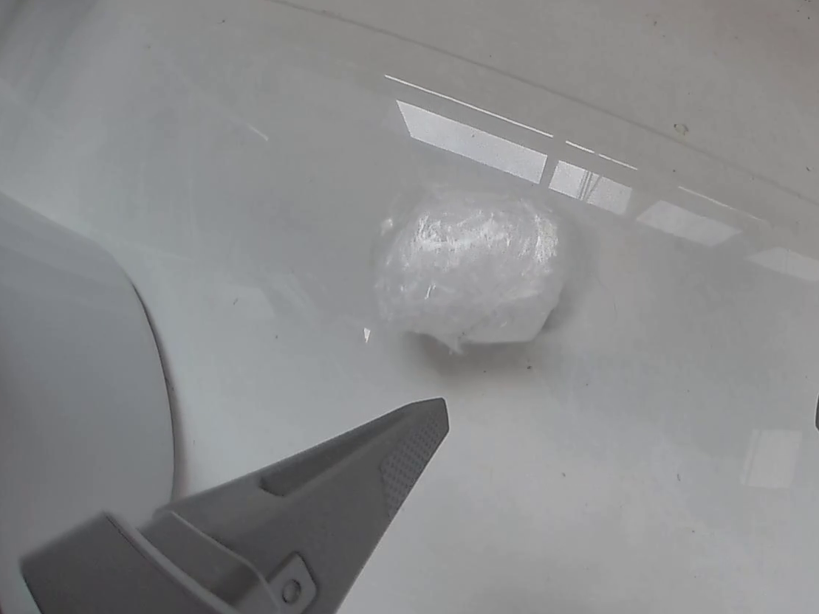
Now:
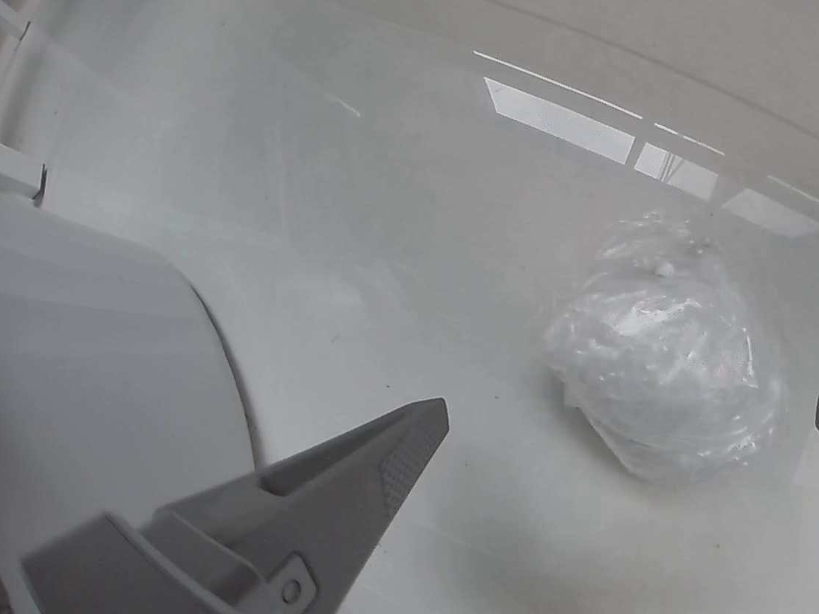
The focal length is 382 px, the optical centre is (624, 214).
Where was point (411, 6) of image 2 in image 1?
[301, 31]
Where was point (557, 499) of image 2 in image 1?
hidden
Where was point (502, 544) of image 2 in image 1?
hidden
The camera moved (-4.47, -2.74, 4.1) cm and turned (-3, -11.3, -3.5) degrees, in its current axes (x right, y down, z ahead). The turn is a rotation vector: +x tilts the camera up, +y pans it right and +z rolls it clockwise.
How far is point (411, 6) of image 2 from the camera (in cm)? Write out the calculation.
Match in image 1: (301, 31)
Lens distortion: too large to triangulate
Depth: about 16.3 cm
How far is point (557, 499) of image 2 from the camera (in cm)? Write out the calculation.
Match in image 1: hidden, so can't triangulate
Depth: about 12.8 cm
